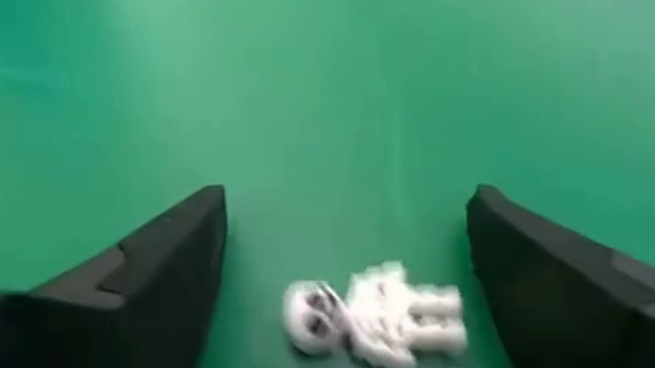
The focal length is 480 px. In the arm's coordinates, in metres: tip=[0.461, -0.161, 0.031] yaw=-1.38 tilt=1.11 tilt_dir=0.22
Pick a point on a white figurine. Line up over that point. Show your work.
White figurine: at (375, 317)
Where the gripper would land: (354, 221)
Gap right in the image: about 0.003 m
Gap up in the image: about -0.022 m
Image right, in the arm's axes = (cos(yaw), sin(yaw)) = (cos(-1.38), sin(-1.38)) = (0.190, -0.982)
Image up, in the arm's axes = (-sin(yaw), cos(yaw)) = (0.982, 0.190)
Move = gap right * image right + gap up * image up = 0.003 * (0.190, -0.982) + (-0.022) * (0.982, 0.190) = (-0.021, -0.007) m
Target = tip + move = (0.461, -0.161) + (-0.021, -0.007) = (0.440, -0.168) m
Distance to move = sqrt((-0.021)^2 + (-0.007)^2) = 0.022 m
Lined up before moving (within 0.02 m)? 0.022 >= 0.02, so no
